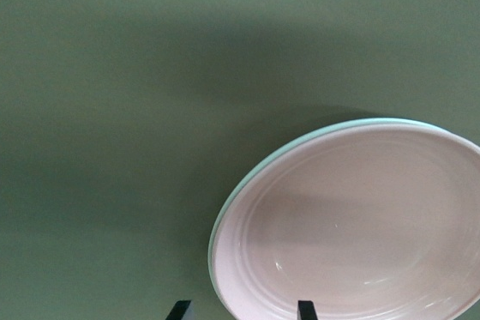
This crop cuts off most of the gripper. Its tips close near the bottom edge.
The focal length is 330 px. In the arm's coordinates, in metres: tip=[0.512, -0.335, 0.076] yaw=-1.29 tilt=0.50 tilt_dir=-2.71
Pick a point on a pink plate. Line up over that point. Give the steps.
Pink plate: at (381, 220)
Spot straight below the gripper: (239, 231)
Error right in the picture ~ 0.100 m
Error up in the picture ~ -0.005 m (measured in the arm's xy plane; from this camera angle, the point appears above the landing spot)
Picture right, in the arm's axes = (cos(yaw), sin(yaw)) = (cos(-1.29), sin(-1.29)) = (0.277, -0.961)
Picture up, in the arm's axes = (-sin(yaw), cos(yaw)) = (0.961, 0.277)
Move = error right * picture right + error up * picture up = 0.100 * (0.277, -0.961) + (-0.005) * (0.961, 0.277) = (0.023, -0.097) m
New position = tip + move = (0.512, -0.335) + (0.023, -0.097) = (0.535, -0.432) m
Length of the move = sqrt(0.023**2 + (-0.097)**2) = 0.100 m
Lined up to begin with (within 0.02 m)? 0.100 >= 0.02, so no
